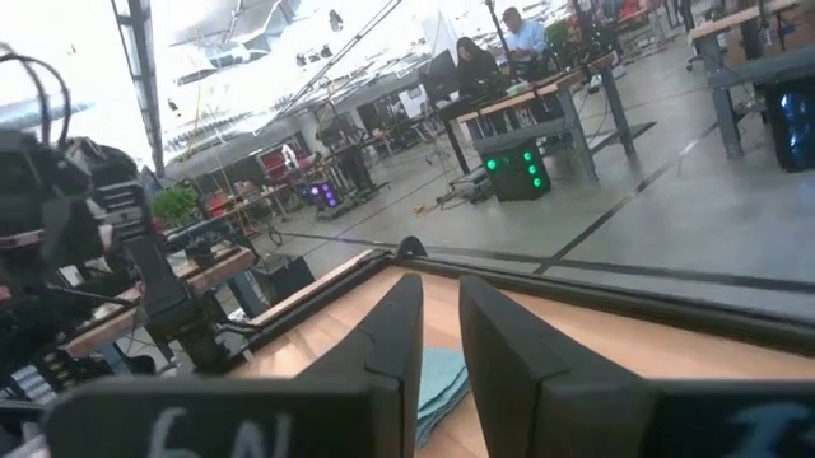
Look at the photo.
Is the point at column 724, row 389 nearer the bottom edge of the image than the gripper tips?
yes
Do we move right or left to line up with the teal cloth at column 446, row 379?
right
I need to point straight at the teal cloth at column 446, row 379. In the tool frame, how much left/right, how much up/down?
right by 2.8 centimetres; down by 21.8 centimetres
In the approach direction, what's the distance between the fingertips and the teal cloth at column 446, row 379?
21.9 centimetres
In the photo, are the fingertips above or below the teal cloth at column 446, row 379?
above
